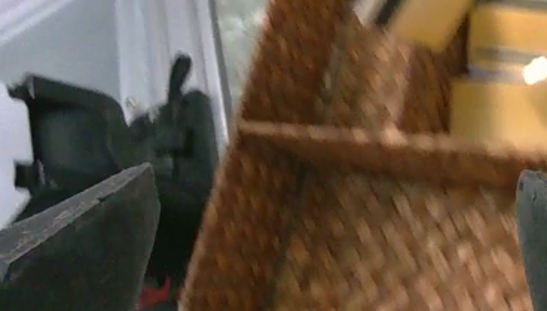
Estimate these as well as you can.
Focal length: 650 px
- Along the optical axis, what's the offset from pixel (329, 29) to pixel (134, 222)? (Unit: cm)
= -27.4
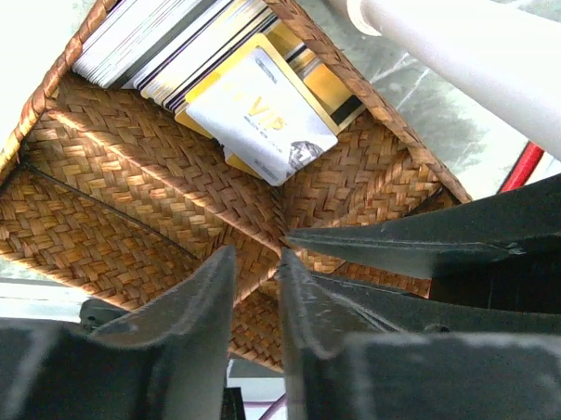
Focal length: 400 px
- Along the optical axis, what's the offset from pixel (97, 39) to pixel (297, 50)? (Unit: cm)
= 4.3
